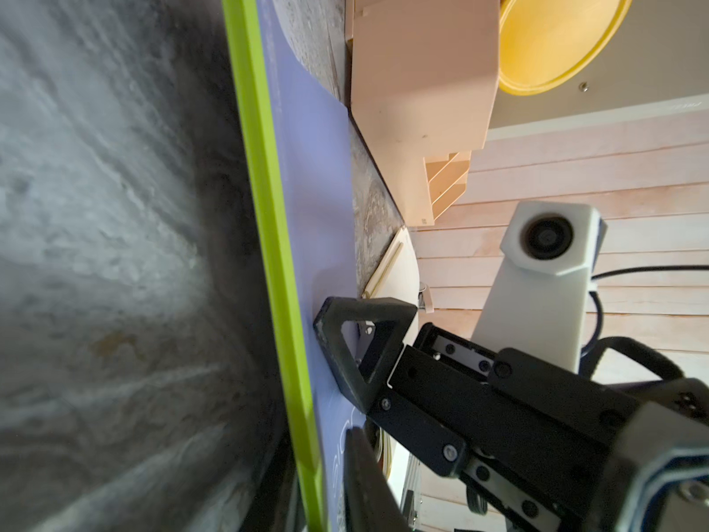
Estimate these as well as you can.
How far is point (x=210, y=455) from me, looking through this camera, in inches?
3.3 in

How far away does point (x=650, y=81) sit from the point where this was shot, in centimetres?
32.5 cm

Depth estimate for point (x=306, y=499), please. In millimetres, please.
77 mm

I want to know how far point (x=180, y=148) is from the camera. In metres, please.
0.075 m

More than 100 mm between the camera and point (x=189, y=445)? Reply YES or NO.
NO

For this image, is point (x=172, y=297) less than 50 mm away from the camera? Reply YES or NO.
NO

